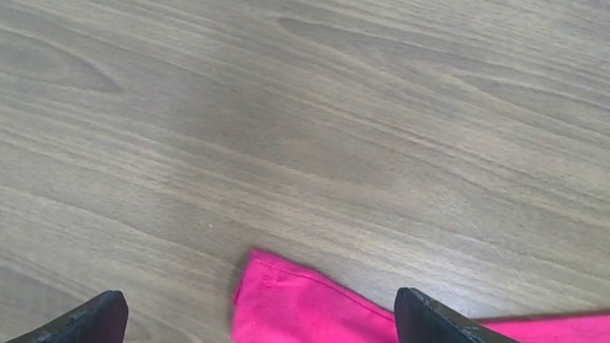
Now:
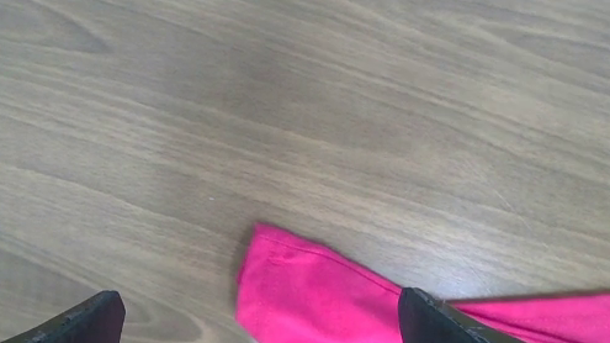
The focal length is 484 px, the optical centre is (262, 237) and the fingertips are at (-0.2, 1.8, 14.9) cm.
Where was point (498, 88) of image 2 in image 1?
[471, 129]
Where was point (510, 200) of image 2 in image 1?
[484, 230]
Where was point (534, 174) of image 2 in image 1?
[504, 207]
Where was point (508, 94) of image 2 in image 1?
[480, 135]
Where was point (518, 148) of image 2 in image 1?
[490, 183]
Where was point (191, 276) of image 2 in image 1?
[191, 298]
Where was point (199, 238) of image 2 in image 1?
[198, 262]
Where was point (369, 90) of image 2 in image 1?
[355, 129]
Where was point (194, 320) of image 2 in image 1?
[192, 338]
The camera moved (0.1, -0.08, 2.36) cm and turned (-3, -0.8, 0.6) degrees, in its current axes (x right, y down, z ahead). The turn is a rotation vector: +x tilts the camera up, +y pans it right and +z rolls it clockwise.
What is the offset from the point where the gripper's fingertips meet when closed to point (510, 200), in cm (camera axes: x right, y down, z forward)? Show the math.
Match in image 1: (484, 230)
Lens distortion: small, but there's too little parallax to triangulate reliably
Depth by eye ≈ 26.6 cm
Right of the camera ≈ 13.8 cm
Down from the camera ≈ -2.0 cm
Offset = (right, down, depth) − fingertips = (13.8, -2.0, 26.6) − (-0.2, 1.8, 14.9) = (14.0, -3.8, 11.7) cm
Between the fingers? no
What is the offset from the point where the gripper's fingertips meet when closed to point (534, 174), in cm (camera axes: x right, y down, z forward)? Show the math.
Match in image 1: (504, 207)
Lens distortion: small
Without the rotation = (504, 207) rotated by (3, 0.8, -0.6) degrees = (513, 179)
Disparity in x = 513 − 534 = -21 px
Pixels from centre = 513 − 262 = 251 px
Depth = (focal length × move right − pixels from centre × move ahead) ÷ disparity = (484 × 0.1 − 251 × 2.36) ÷ (-21) = (48.4 − 592.36) ÷ (-21) = -543.96 ÷ (-21) = 25.9 cm
Right of the camera ≈ 14.8 cm
Down from the camera ≈ -3.4 cm
Offset = (right, down, depth) − fingertips = (14.8, -3.4, 25.9) − (-0.2, 1.8, 14.9) = (15.0, -5.2, 11.0) cm
Between the fingers? no
